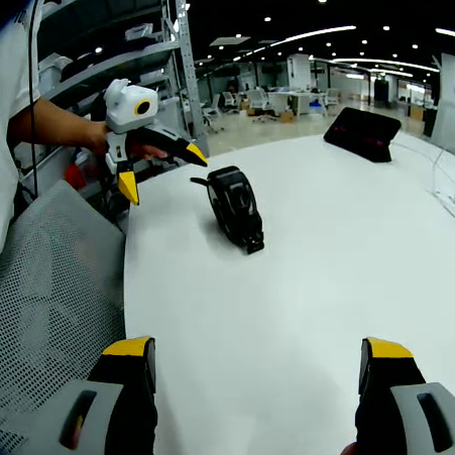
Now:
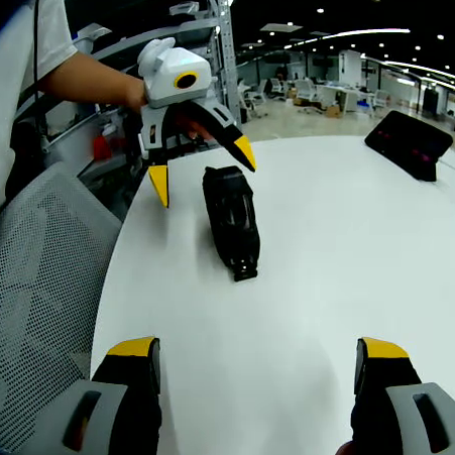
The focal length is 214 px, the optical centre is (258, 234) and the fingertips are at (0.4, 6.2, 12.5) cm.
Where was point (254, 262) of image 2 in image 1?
[261, 236]
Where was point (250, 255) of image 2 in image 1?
[256, 232]
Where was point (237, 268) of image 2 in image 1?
[248, 244]
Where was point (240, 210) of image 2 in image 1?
[246, 195]
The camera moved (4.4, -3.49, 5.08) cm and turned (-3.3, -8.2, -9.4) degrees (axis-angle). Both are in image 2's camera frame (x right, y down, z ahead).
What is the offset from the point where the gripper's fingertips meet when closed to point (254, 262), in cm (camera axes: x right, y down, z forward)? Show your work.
In image 1: (261, 236)
Lens distortion: small
With the camera's turn undone = (261, 236) rotated by (3.3, 8.2, 9.4) degrees = (292, 227)
Parallax in x = 292 - 254 = 38 px
Pixels from centre = 292 - 258 = 34 px
Depth = (focal length * move right - pixels from centre * move ahead) / parallax = (214 * 4.4 - 34 * 5.08) / 38 = (941.6 - 172.72) / 38 = 768.88 / 38 = 20.2 cm
Right of the camera = (x - centre x) * depth / focal length = (254 - 258) * 20.2 / 214 = -0.4 cm
Down from the camera = (y - centre y) * depth / focal length = (262 - 234) * 20.2 / 214 = 2.6 cm
From the fingertips = (right, down, depth) - fingertips = (-0.4, 2.6, 20.2) - (0.4, 6.2, 12.5) = (-0.8, -3.6, 7.7) cm
Would closing now pinch that exact spot? no
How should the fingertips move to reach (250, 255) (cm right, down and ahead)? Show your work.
In image 1: (256, 232)
Lens distortion: small
With the camera's turn undone = (256, 232) rotated by (3.3, 8.2, 9.4) degrees = (288, 222)
Parallax in x = 288 - 250 = 38 px
Pixels from centre = 288 - 258 = 30 px
Depth = (focal length * move right - pixels from centre * move ahead) / parallax = (214 * 4.4 - 30 * 5.08) / 38 = (941.6 - 152.4) / 38 = 789.2 / 38 = 20.8 cm
Right of the camera = (x - centre x) * depth / focal length = (250 - 258) * 20.8 / 214 = -0.8 cm
Down from the camera = (y - centre y) * depth / focal length = (255 - 234) * 20.8 / 214 = 2.0 cm
From the fingertips = (right, down, depth) - fingertips = (-0.8, 2.0, 20.8) - (0.4, 6.2, 12.5) = (-1.2, -4.2, 8.3) cm
Would closing now pinch that exact spot? no
